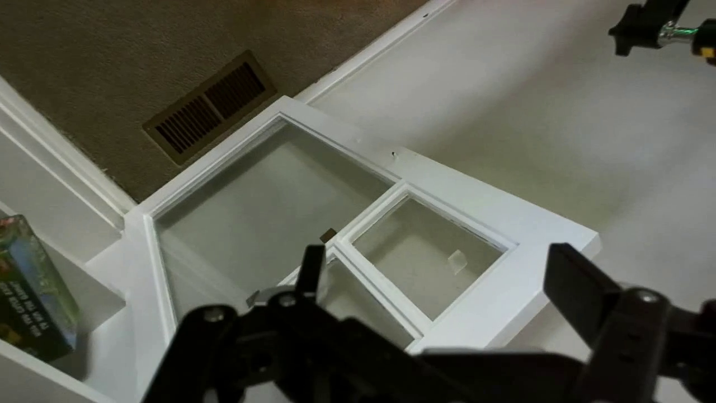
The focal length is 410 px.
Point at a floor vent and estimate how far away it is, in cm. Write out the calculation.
Position in the image: (199, 116)
Endpoints: (160, 145), (263, 71)
Apparent span = √((263 − 160)² + (145 − 71)²) = 127 px
True span ≈ 33.1 cm
Distance = focal length × true span ÷ apparent span = 410 × 33.1 ÷ 127 = 106.9 cm
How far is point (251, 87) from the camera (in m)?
1.110
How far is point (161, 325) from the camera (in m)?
0.622
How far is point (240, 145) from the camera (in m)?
1.081
